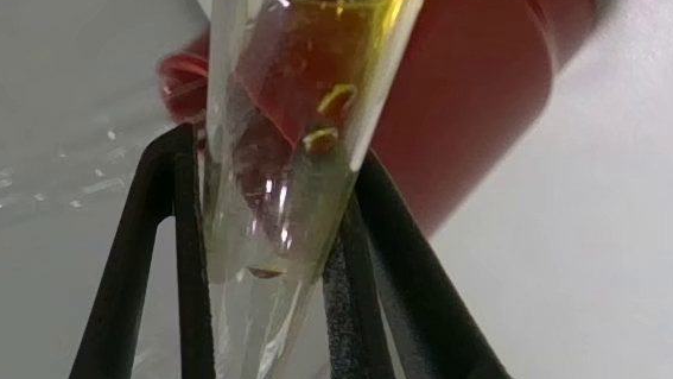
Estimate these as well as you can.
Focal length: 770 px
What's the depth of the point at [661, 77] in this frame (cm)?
21.9 centimeters.
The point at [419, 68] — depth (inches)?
7.0 inches.
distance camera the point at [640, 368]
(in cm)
36.0 centimeters.
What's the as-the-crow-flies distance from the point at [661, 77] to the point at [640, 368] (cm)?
18.2 centimeters.
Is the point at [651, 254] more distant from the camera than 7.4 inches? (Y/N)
Y.
